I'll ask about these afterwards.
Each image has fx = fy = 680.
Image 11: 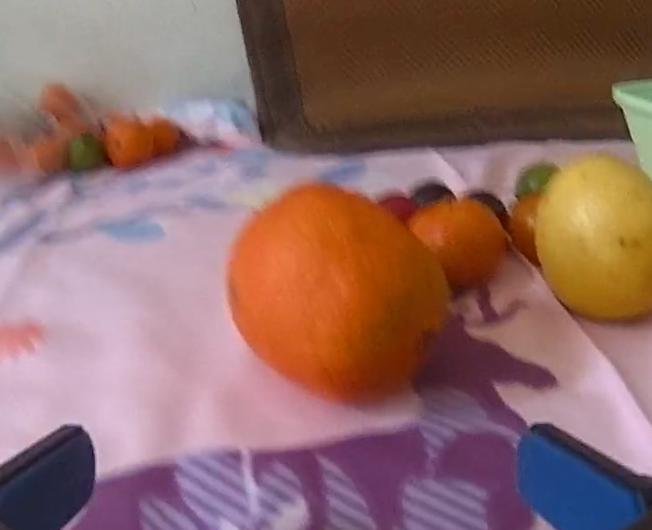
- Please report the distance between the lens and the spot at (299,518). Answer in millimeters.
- 173mm
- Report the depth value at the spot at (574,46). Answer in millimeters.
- 520mm
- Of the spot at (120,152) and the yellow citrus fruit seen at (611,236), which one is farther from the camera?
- the spot at (120,152)
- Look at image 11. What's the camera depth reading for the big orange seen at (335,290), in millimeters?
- 185mm
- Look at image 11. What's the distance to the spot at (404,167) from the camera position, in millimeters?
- 423mm
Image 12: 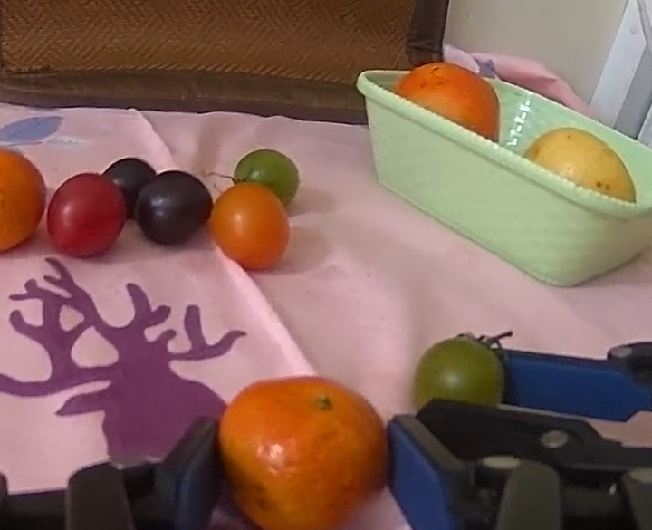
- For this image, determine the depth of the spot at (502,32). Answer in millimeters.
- 613mm
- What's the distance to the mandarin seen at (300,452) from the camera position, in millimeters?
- 132mm
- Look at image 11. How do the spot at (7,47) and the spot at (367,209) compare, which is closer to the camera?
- the spot at (367,209)
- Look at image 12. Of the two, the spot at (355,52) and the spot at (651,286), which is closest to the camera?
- the spot at (651,286)
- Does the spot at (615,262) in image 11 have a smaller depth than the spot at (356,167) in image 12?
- yes
